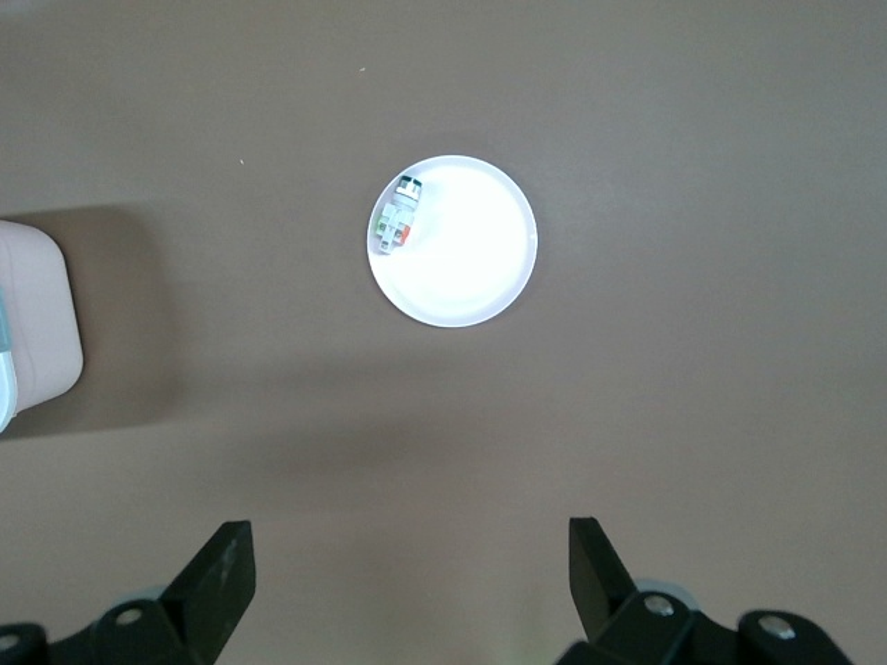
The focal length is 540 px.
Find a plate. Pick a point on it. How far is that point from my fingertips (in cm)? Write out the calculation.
Where the fingertips would meet: at (411, 529), depth: about 16.4 cm
Plate: at (463, 263), depth: about 59.8 cm
Forward = object depth - fingertip depth = 59.8 - 16.4 = 43.4 cm
Right of the fingertips: about 2.9 cm
Down from the fingertips: about -13.9 cm
Straight-line distance = sqrt(forward^2 + right^2 + down^2) = sqrt(43.4^2 + 2.9^2 + (-13.9)^2) = 45.7 cm
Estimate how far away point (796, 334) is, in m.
0.598
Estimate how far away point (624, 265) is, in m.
0.594
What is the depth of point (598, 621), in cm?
12.2
